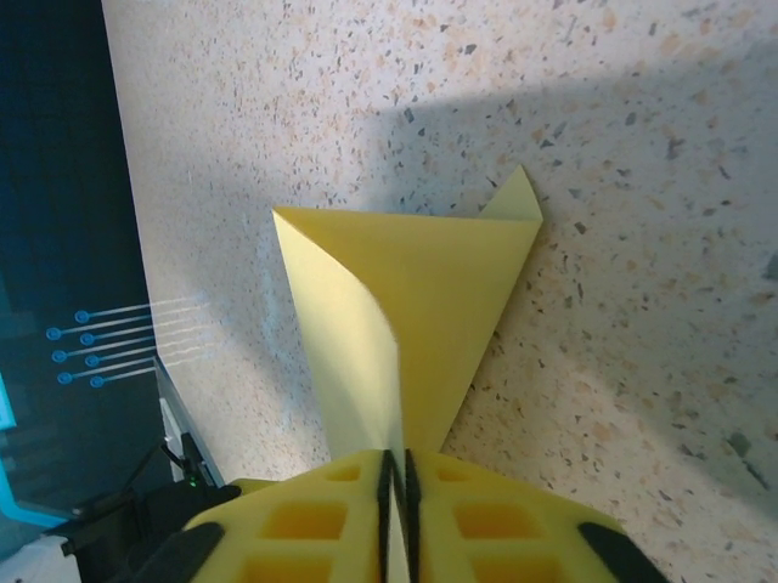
Q: how far the thin bright-yellow paper wedge from gripper fingers
Give it in inches.
A: Something like 1.4 in.
